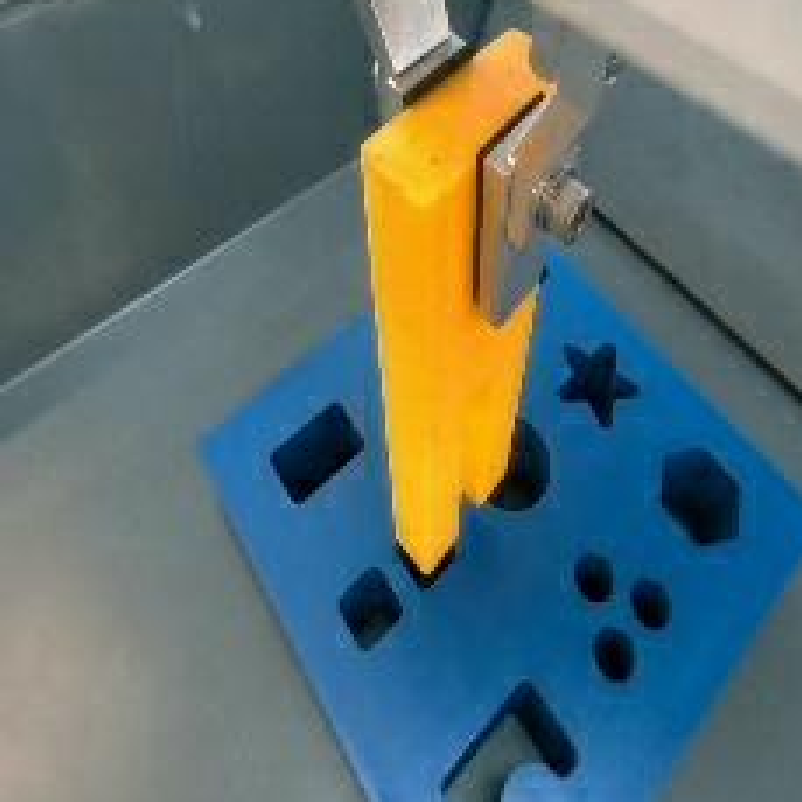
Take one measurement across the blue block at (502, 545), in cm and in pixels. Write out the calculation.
Physical size ≈ 22.4 cm
Endpoints: (329, 719), (676, 372)
Apparent size = √((676 − 329)² + (719 − 372)²) = 491 px
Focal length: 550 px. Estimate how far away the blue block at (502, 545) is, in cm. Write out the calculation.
Distance from the camera = focal length × physical size ÷ apparent size = 550 × 22.4 ÷ 491 = 25.1 cm
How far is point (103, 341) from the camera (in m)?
0.37
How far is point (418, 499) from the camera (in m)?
0.19
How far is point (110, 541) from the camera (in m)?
0.31
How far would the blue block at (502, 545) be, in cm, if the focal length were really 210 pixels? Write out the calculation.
Distance from the camera = focal length × physical size ÷ apparent size = 210 × 22.4 ÷ 491 = 9.6 cm
